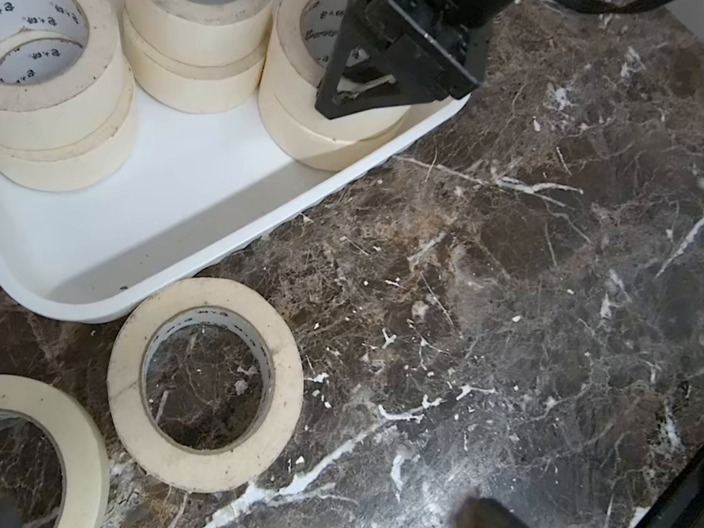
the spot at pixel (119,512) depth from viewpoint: 24.7cm
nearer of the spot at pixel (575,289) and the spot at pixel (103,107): the spot at pixel (103,107)
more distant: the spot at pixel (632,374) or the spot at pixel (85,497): the spot at pixel (632,374)
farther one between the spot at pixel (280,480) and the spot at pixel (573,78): the spot at pixel (573,78)
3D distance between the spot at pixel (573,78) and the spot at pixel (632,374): 26.7cm
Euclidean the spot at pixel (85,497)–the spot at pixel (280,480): 11.8cm
